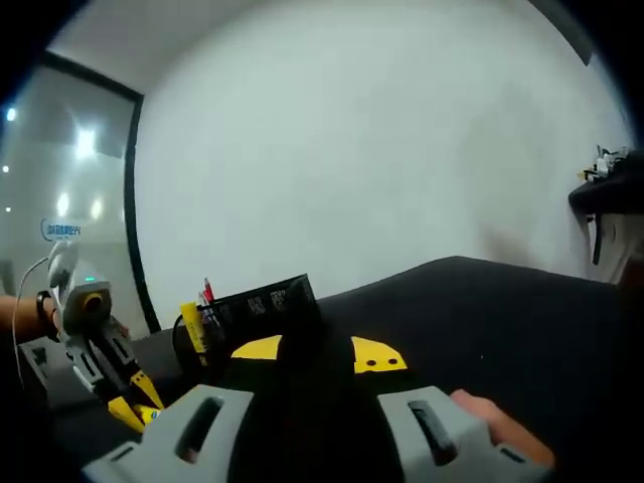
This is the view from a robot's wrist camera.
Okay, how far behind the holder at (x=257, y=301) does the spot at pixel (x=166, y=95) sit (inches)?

18.2

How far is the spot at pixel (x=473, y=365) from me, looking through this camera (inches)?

4.4

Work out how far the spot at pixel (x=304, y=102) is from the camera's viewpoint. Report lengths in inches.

24.4

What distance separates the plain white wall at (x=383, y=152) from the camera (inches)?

22.5

